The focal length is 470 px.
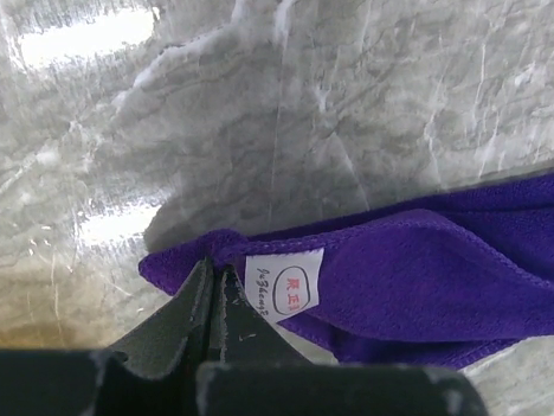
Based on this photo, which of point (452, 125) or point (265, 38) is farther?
point (452, 125)

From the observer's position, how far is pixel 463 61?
18.3 cm

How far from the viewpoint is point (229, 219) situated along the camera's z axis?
0.192 meters

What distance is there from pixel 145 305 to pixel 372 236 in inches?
4.03

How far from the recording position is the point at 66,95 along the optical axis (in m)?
0.161

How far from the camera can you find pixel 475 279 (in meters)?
0.208

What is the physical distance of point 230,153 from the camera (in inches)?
7.11

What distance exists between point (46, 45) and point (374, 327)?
0.174 metres

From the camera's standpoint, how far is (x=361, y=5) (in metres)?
0.168

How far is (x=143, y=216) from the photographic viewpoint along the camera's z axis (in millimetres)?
185

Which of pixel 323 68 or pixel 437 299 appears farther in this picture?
pixel 437 299

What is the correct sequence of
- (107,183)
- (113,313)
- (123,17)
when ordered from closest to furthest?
(123,17) < (107,183) < (113,313)

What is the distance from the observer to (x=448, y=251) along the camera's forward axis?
0.200m

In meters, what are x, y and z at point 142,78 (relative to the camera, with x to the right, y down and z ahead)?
(-0.048, -0.046, 0.164)

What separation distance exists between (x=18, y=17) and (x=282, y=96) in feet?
0.312

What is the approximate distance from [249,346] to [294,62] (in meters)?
0.119

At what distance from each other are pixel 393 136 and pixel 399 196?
27 mm

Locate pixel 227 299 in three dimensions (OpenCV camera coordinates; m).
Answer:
(-0.012, 0.021, 0.108)

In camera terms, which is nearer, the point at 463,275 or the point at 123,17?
the point at 123,17

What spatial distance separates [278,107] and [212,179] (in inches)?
1.50

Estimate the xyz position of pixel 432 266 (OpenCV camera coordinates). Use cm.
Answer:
(6.6, 2.5, 20.2)

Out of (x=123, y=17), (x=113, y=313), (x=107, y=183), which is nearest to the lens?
(x=123, y=17)

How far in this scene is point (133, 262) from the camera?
19.2 centimetres
